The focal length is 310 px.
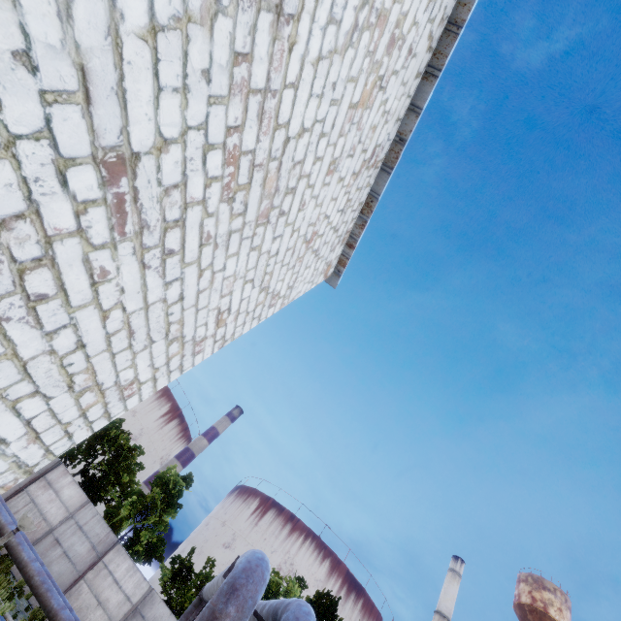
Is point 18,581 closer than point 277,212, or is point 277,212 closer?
point 277,212

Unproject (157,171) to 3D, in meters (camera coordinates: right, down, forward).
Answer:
(-1.41, -1.28, 2.86)

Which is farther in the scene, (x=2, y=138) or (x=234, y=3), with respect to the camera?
(x=234, y=3)

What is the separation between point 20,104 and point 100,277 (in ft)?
5.13

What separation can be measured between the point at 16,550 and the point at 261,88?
20.3m

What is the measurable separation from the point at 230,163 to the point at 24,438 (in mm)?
4025

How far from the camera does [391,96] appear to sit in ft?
17.4

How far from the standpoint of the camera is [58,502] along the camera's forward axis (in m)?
17.1

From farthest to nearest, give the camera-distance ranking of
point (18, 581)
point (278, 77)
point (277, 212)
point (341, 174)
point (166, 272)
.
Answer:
1. point (18, 581)
2. point (341, 174)
3. point (277, 212)
4. point (166, 272)
5. point (278, 77)

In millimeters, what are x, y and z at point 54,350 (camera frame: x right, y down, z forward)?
(-2658, 419, 3229)

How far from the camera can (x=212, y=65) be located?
2.64m

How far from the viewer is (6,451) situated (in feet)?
11.8

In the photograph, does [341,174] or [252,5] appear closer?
[252,5]

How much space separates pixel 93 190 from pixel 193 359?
3.74 m

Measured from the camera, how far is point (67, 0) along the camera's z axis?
1777 millimetres

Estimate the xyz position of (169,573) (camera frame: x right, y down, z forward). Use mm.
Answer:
(-8625, 16094, 18969)

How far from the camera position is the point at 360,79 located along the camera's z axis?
14.2 feet

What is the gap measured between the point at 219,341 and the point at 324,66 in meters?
4.68

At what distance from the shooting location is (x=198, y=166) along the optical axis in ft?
10.4

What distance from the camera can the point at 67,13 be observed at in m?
1.81

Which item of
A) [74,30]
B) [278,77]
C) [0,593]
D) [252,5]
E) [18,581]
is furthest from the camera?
[18,581]

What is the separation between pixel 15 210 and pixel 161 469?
83.9 metres

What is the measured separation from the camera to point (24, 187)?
217 centimetres
